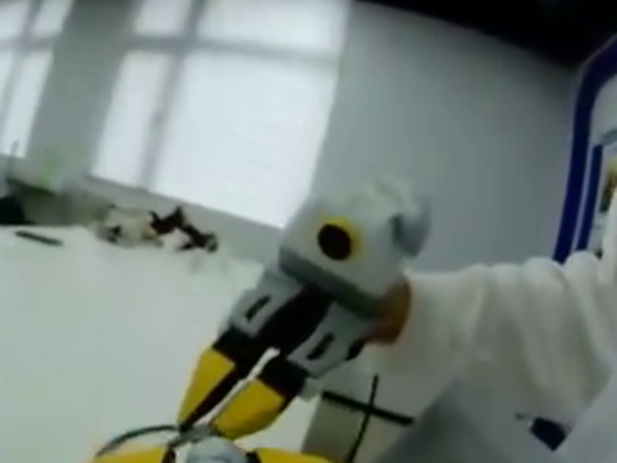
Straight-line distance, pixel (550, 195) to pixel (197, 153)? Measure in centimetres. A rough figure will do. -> 238
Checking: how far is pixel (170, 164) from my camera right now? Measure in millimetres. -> 2592
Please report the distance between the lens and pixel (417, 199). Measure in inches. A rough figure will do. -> 10
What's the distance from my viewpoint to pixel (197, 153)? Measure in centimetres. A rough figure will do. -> 258
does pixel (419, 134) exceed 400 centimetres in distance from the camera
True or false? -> false
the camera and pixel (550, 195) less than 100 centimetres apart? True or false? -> false
